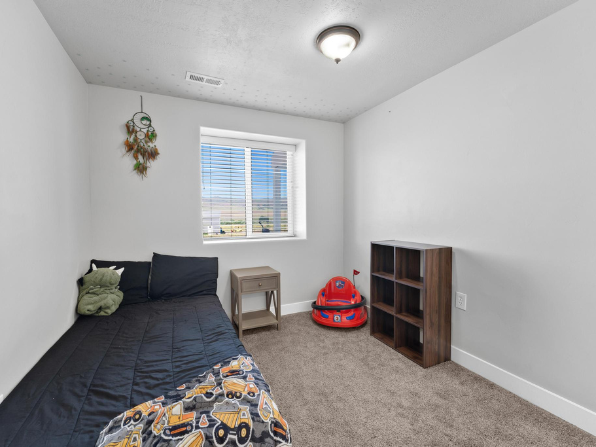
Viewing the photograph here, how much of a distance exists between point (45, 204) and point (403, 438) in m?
2.46

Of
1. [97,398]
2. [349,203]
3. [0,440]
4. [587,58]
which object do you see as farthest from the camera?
[349,203]

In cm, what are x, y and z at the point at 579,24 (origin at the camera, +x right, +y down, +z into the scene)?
(159, -113, 157)

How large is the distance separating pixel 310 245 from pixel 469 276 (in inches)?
69.2

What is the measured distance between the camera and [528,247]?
1.83m

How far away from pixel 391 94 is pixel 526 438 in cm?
280

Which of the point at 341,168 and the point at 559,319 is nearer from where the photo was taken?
the point at 559,319

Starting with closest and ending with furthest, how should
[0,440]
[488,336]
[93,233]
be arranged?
[0,440] → [488,336] → [93,233]

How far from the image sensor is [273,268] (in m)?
3.25

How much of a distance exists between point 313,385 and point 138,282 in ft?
5.72

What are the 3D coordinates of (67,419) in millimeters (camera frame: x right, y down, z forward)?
(-888, 751, 1023)

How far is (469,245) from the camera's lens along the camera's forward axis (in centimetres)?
219

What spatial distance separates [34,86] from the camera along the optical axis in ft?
4.90

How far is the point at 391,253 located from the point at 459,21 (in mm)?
1918

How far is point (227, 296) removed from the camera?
9.85 feet

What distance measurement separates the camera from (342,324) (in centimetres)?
291

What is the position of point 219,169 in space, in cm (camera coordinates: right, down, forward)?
(-92, -64, 316)

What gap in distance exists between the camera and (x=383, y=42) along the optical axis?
191 centimetres

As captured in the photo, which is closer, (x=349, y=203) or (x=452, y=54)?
(x=452, y=54)

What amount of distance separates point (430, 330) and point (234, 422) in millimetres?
1796

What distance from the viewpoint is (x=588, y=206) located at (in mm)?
1565

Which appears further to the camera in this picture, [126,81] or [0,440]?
[126,81]

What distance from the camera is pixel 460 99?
7.25ft
